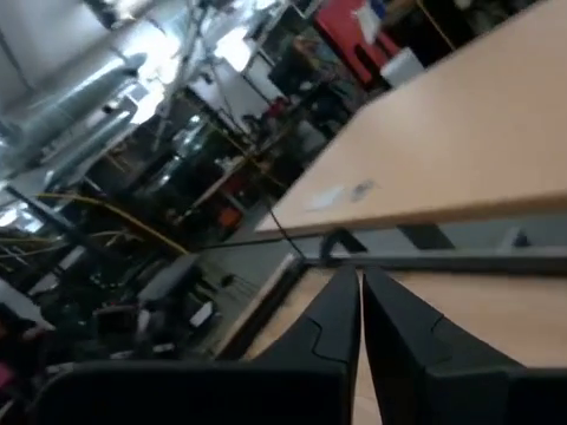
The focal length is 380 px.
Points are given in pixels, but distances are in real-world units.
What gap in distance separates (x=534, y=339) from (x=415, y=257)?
0.762 ft

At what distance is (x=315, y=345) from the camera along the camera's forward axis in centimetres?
6.1

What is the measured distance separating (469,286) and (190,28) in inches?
170.31

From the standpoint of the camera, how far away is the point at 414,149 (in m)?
0.81

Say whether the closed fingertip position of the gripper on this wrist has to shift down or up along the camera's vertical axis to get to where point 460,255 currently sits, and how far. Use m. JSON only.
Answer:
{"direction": "down", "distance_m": 0.037}

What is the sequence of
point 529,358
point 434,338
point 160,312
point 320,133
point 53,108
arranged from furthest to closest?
point 320,133 → point 53,108 → point 160,312 → point 529,358 → point 434,338

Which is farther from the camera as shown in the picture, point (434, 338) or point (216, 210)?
point (216, 210)

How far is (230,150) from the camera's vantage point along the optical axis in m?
4.63

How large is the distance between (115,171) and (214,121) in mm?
1271

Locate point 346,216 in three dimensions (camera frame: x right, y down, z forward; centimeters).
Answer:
(13.8, 0.9, 81.9)

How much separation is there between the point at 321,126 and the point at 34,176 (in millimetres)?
2852

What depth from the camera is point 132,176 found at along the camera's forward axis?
15.124 feet

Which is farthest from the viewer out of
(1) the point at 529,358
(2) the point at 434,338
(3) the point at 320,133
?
(3) the point at 320,133

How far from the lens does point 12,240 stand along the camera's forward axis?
12.143 feet

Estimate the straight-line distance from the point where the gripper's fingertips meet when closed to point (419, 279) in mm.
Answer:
463

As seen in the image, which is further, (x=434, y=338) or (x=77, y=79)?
(x=77, y=79)

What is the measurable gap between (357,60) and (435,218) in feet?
12.21

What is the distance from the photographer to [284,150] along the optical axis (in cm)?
435.5

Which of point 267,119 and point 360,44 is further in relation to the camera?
point 267,119

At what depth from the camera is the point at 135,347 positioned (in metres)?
0.62

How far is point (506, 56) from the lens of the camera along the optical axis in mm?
791

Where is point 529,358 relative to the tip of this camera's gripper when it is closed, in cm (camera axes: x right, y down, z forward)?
(20.0, 11.3, 21.4)

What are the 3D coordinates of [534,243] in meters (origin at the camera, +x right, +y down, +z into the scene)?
(0.285, 0.036, 0.406)

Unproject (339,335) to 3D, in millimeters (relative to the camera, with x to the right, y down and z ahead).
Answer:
(10, 21, 64)

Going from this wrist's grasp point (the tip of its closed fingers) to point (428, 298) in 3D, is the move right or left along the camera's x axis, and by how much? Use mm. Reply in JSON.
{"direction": "right", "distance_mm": 169}

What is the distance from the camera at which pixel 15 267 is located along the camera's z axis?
149.44 inches

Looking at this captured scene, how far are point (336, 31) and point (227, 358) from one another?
3.75 metres
